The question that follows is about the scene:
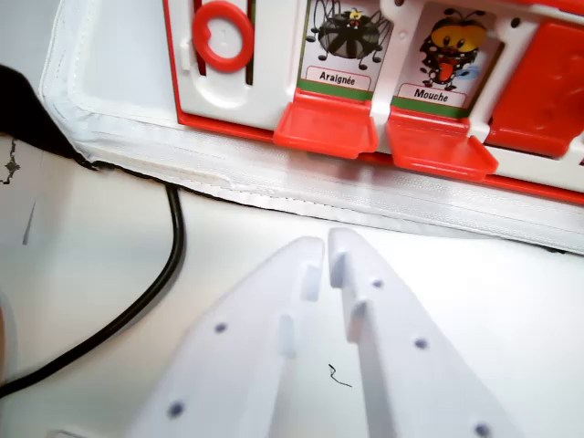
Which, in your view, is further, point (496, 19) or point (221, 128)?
point (221, 128)

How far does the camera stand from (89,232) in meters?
0.137

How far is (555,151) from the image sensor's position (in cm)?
10.0

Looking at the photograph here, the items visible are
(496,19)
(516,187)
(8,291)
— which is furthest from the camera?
(8,291)

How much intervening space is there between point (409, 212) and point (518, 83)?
0.053 metres

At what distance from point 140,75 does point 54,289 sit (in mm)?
98

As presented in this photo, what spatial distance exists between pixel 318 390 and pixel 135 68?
151 millimetres

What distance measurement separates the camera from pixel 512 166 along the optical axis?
4.19 inches

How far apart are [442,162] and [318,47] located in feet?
0.173

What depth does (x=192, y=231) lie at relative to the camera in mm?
136

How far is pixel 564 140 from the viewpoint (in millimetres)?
98

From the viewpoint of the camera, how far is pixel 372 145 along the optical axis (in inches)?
3.81

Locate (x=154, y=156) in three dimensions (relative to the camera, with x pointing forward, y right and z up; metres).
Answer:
(0.127, -0.056, 0.020)

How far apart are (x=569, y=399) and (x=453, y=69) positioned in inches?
5.48

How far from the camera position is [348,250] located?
8.4 cm

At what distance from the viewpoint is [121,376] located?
0.437ft

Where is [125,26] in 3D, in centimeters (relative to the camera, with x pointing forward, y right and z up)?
(13.0, -6.9, 7.4)

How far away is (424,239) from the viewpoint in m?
0.131

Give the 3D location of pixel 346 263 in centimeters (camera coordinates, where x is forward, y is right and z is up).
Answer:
(8.2, 1.4, -1.5)

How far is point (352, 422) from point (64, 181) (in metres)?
0.160

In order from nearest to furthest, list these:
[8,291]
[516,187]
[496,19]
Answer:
[496,19] → [516,187] → [8,291]

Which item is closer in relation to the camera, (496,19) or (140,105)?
(496,19)

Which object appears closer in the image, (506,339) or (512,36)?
(512,36)
